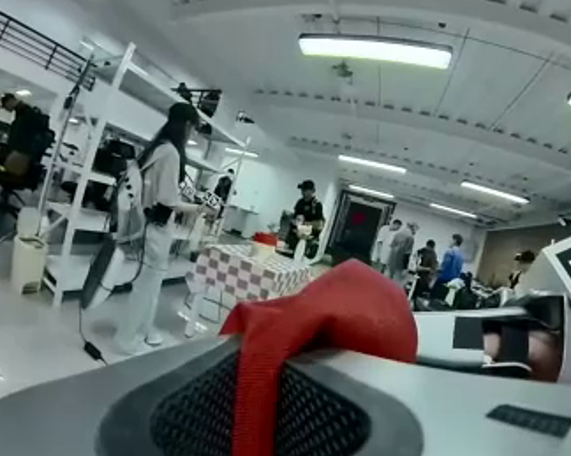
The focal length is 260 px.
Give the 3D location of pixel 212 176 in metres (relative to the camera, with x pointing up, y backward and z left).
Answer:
(0.680, -3.385, 0.967)

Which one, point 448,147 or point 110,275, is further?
point 448,147

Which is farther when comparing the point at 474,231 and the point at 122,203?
the point at 474,231

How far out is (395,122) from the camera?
317.3 cm

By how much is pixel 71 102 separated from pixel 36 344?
179.0 cm

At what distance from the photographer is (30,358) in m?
0.950

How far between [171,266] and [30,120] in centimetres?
224.7

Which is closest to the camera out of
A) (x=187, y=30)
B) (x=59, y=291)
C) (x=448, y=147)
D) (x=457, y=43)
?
(x=59, y=291)

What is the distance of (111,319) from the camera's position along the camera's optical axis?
5.480 feet

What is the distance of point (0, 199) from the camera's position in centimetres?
169.2

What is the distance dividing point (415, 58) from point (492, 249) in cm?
448.6

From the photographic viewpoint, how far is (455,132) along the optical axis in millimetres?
2952

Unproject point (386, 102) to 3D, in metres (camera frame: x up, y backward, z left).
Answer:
(1.547, -3.092, -1.310)

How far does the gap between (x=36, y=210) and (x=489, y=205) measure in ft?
21.413

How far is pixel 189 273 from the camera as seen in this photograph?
188.7 cm

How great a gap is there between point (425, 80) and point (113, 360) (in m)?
3.524

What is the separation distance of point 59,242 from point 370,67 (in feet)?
11.559

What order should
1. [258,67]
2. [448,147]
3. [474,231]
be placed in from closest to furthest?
[258,67]
[448,147]
[474,231]

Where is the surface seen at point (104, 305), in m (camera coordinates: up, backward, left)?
(-0.649, -1.794, 1.416)

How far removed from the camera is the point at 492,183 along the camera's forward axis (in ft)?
14.165

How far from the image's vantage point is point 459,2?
128.4cm

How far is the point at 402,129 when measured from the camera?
3.642 meters

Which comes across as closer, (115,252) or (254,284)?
(115,252)
